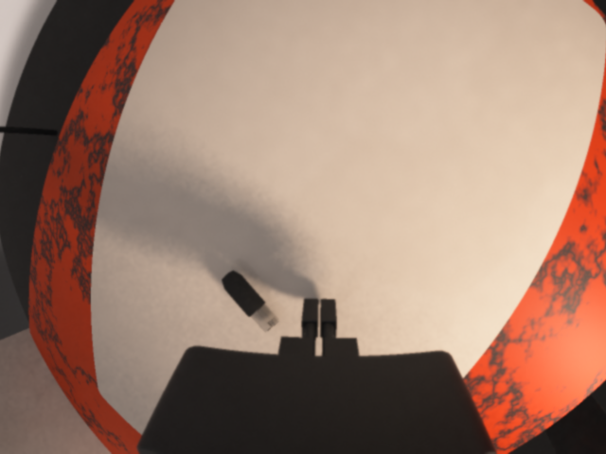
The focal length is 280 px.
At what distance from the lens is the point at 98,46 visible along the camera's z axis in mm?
1284

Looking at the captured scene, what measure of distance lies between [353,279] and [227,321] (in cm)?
10.3

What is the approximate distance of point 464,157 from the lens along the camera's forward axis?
0.440 feet

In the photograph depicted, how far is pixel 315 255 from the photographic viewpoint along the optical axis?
0.553ft

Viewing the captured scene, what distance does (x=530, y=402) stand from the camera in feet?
0.438

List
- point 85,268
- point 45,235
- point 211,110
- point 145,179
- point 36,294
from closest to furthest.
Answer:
point 211,110 → point 145,179 → point 85,268 → point 45,235 → point 36,294

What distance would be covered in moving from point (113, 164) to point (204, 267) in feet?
0.476

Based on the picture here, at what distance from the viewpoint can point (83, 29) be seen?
1.360 meters

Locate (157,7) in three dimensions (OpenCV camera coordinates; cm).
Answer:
(-15.2, -22.0, 18.9)

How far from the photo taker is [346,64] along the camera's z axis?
14.7cm

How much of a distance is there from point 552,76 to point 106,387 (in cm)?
61.5

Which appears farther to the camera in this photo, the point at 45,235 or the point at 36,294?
the point at 36,294

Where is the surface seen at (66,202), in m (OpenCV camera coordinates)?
(-0.307, -0.031, 0.264)

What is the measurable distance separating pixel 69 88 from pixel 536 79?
2608mm

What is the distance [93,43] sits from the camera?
1309 mm

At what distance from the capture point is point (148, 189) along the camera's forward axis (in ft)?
0.676

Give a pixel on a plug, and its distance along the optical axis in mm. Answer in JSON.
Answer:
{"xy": [249, 300], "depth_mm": 172}

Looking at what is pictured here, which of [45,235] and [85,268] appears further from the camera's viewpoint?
[45,235]
